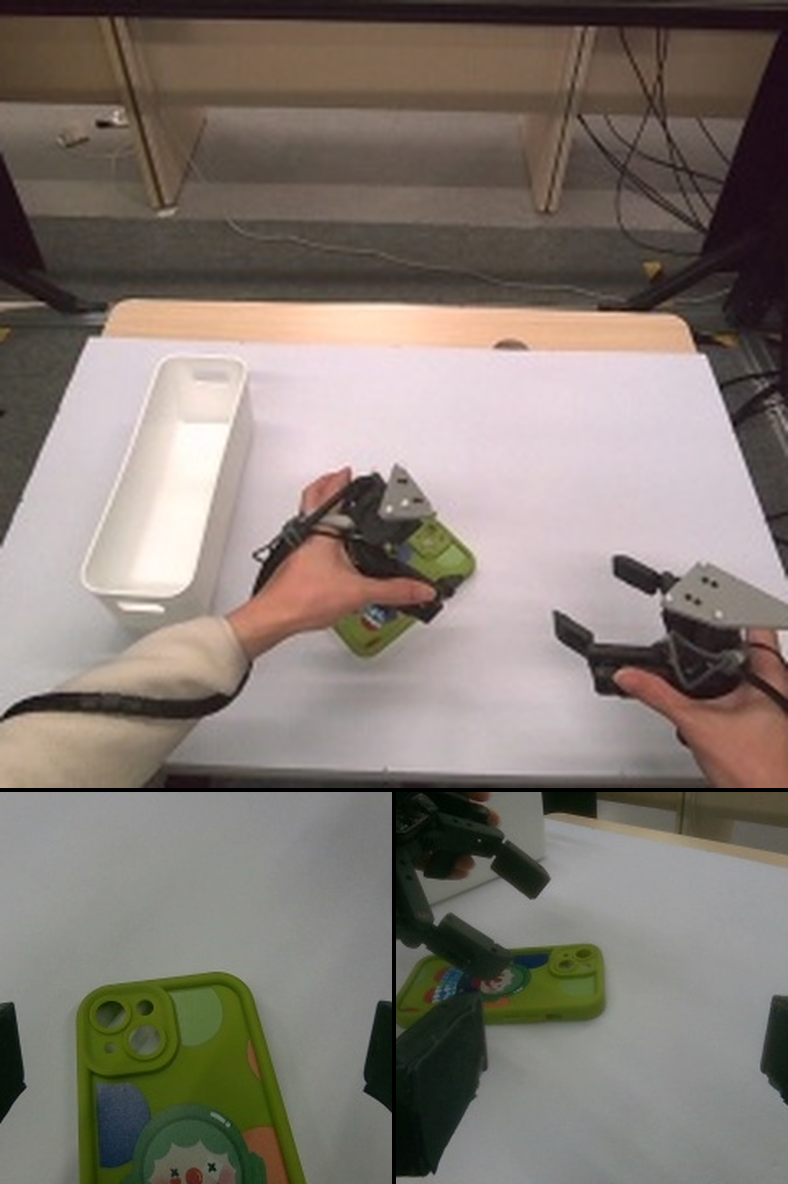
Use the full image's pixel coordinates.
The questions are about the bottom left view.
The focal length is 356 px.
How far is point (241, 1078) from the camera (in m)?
0.137
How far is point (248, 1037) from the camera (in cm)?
14.5
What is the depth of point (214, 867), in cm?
21.4
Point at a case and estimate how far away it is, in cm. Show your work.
Location: (178, 1078)
Opposite edges: (77, 1077), (275, 1077)
Size in pixels = 275 - 77 = 198 px
Actual size: about 7.6 cm
Distance from the camera = focal length * actual size / size in pixels = 356 * 7.6 / 198 = 13.7 cm
